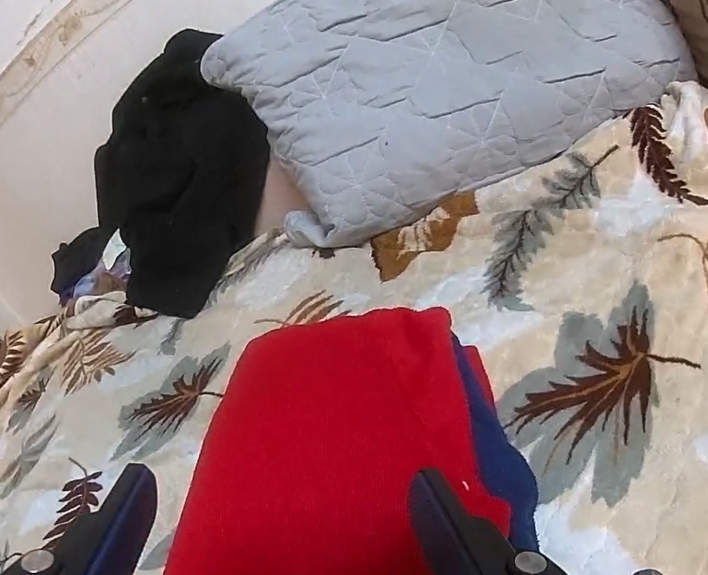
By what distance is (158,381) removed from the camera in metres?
0.468

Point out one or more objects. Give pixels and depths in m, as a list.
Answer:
- blue garment [497,441]: 0.212 m

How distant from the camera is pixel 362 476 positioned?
0.652ft

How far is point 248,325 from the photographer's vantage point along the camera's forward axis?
1.561ft

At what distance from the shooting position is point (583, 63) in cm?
41.4

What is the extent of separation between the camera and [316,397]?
0.844ft

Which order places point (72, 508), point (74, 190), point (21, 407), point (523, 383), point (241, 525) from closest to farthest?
1. point (241, 525)
2. point (523, 383)
3. point (72, 508)
4. point (21, 407)
5. point (74, 190)

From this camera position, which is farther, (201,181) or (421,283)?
(201,181)

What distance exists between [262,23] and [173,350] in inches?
17.22

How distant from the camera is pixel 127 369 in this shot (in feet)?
1.686

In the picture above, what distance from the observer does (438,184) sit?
45.1 cm

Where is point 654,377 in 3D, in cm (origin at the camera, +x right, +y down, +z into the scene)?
(18.6, 4.6, 23.0)

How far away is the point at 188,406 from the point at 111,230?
1.911ft

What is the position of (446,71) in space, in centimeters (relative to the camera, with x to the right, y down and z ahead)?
(10.7, -23.5, 44.9)

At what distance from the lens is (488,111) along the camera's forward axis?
43.1 centimetres

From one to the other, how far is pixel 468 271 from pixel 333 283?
14.7 centimetres

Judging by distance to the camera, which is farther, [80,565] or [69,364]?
[69,364]

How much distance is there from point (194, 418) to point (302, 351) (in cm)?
15.8
